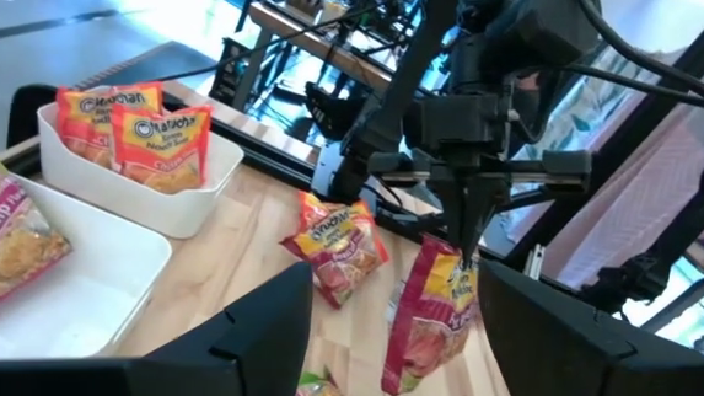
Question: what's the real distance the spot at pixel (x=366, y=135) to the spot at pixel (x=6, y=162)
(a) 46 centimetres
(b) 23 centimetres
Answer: (a) 46 centimetres

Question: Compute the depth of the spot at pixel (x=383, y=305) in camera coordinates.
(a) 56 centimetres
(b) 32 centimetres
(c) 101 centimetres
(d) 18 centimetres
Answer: (a) 56 centimetres

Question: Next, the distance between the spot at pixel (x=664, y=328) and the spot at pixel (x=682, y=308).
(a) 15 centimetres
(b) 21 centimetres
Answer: (b) 21 centimetres

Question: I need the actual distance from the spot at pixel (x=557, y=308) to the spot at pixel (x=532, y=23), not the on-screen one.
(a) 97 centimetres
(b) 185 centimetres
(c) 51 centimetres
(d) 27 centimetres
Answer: (d) 27 centimetres

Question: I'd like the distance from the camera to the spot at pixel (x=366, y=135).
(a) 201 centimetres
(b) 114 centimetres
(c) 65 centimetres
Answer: (c) 65 centimetres

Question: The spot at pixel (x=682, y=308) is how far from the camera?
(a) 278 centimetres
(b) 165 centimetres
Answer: (a) 278 centimetres

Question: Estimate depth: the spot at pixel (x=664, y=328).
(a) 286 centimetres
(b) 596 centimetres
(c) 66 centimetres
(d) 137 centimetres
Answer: (a) 286 centimetres

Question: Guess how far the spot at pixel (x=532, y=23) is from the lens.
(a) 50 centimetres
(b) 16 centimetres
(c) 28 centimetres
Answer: (c) 28 centimetres

